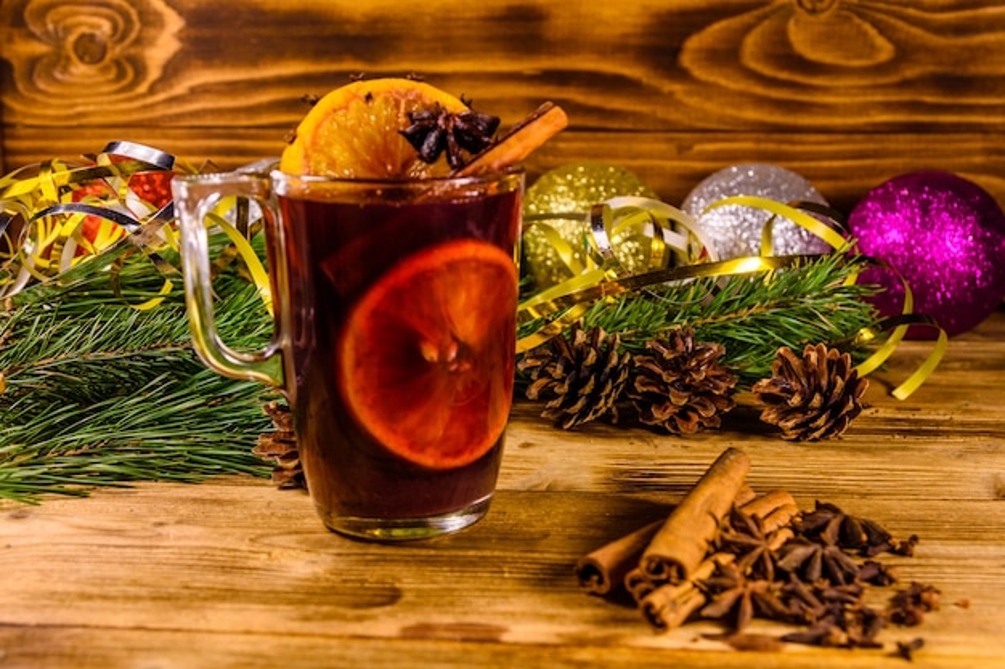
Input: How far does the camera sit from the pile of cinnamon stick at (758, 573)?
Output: 52.4 centimeters.
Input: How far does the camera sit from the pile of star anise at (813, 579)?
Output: 51.8 centimeters.
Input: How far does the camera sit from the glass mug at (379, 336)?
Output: 53.0 centimeters.
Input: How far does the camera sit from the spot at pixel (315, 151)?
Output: 54.2 centimeters.
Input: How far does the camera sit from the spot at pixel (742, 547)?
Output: 53.1 centimeters.
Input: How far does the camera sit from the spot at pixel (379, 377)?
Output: 53.4 centimeters.
